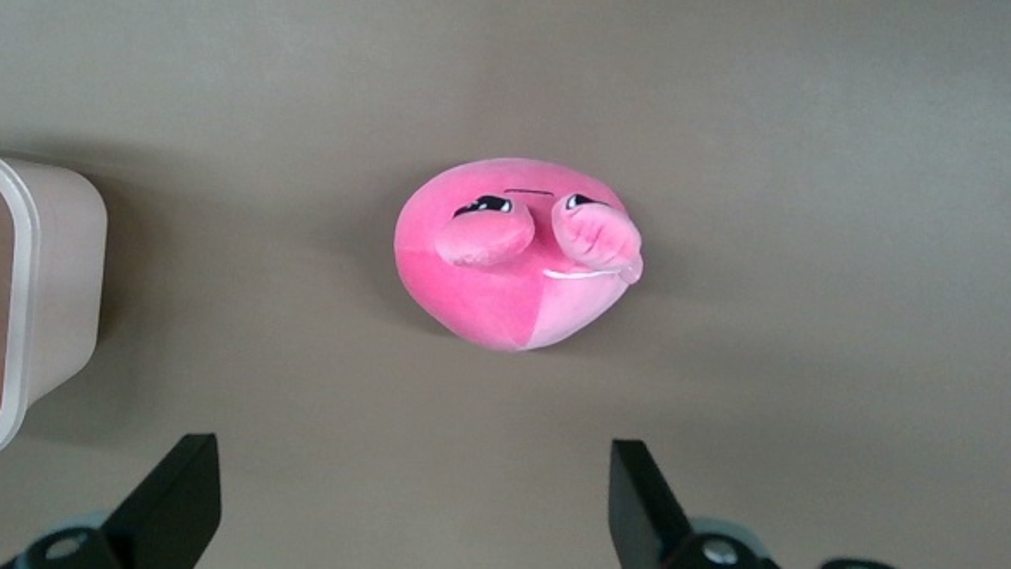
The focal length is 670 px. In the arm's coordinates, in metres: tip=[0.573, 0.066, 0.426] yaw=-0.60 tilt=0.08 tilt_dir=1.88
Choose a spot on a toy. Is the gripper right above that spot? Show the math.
Toy: at (516, 251)
Spot straight below the gripper: (471, 274)
Gap right in the image ≈ 0.029 m
Gap up in the image ≈ 0.021 m
Image right, in the arm's axes = (cos(yaw), sin(yaw)) = (cos(-0.60), sin(-0.60)) = (0.825, -0.565)
Image up, in the arm's axes = (-sin(yaw), cos(yaw)) = (0.565, 0.825)
Move = gap right * image right + gap up * image up = 0.029 * (0.825, -0.565) + 0.021 * (0.565, 0.825) = (0.036, 0.001) m
Target = tip + move = (0.573, 0.066) + (0.036, 0.001) = (0.609, 0.067) m
Distance to move = sqrt(0.036^2 + 0.001^2) = 0.036 m
Lined up (within 0.02 m)? 0.036 >= 0.02, so no
